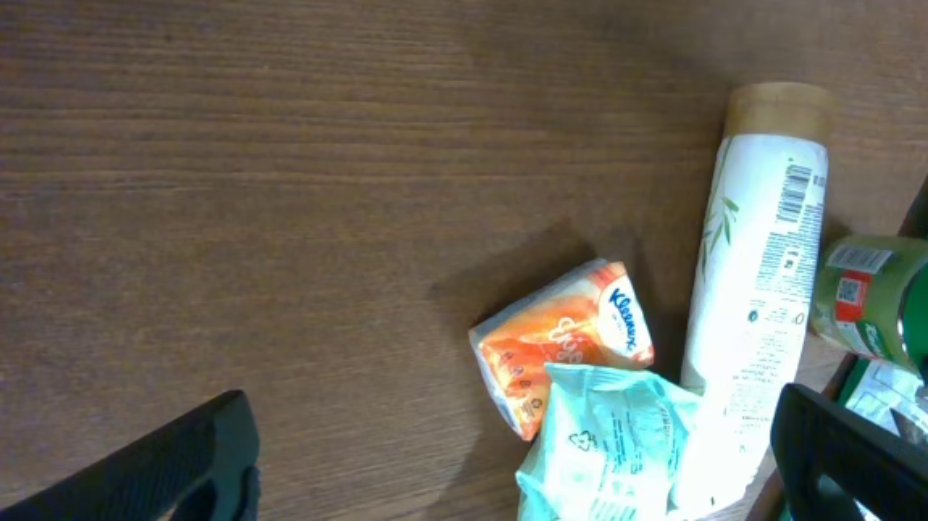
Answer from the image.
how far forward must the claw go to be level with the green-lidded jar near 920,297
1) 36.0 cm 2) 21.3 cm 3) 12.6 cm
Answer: 3
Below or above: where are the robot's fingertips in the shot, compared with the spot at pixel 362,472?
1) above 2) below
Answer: 1
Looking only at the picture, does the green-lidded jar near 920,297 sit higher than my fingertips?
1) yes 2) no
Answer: 1
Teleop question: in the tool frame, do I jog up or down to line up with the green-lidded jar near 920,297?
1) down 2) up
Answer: 1
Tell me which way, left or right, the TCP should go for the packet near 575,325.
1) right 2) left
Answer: 1
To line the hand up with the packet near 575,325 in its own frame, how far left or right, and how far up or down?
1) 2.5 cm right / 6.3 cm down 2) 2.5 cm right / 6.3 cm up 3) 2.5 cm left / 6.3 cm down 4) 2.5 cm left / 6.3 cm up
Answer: 1
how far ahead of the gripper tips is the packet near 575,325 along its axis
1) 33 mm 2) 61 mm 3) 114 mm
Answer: 3
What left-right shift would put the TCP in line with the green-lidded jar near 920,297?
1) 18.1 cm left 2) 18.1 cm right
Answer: 2
